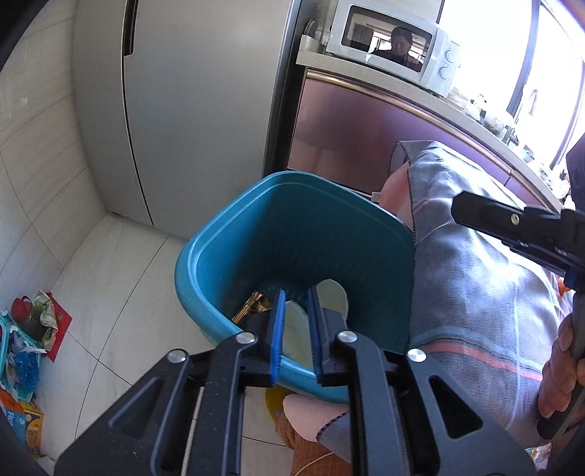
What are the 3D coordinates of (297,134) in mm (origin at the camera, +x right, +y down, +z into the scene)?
(9, -292, 601)

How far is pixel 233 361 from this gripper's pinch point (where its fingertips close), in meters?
0.069

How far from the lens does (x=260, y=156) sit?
22.65 inches

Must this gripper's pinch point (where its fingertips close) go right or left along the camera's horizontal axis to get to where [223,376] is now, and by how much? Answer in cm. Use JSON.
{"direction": "left", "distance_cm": 2.1}

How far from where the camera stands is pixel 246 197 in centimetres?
21.5

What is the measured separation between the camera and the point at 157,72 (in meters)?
0.410

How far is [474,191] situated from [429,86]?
0.597 m

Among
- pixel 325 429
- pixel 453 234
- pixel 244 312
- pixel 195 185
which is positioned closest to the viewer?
pixel 325 429

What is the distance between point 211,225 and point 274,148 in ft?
1.771

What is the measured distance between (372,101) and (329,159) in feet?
0.708

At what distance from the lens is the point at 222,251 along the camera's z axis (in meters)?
0.210

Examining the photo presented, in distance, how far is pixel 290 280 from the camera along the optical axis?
0.364m

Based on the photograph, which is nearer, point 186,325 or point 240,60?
point 240,60

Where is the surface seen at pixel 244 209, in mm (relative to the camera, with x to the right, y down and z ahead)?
(-49, -26, 216)

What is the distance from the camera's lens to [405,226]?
22.8cm

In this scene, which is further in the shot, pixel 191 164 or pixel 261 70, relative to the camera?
pixel 191 164

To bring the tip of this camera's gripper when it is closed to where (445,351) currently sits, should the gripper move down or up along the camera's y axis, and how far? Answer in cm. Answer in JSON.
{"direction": "down", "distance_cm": 2.7}

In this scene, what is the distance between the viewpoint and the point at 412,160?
13.15 inches

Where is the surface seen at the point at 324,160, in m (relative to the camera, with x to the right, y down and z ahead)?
(0.090, -0.228, 0.641)

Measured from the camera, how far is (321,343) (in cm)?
7.8

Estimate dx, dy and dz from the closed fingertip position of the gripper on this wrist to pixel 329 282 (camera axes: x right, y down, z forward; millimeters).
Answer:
(51, 32, 195)

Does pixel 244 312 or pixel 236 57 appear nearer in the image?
pixel 244 312

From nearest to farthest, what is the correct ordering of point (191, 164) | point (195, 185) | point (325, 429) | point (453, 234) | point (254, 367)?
point (254, 367) < point (325, 429) < point (453, 234) < point (191, 164) < point (195, 185)

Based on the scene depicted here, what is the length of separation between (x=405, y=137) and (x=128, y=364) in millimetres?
1177

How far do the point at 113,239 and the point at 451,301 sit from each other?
4.150 ft

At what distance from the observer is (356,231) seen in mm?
263

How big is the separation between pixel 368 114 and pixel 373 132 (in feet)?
0.177
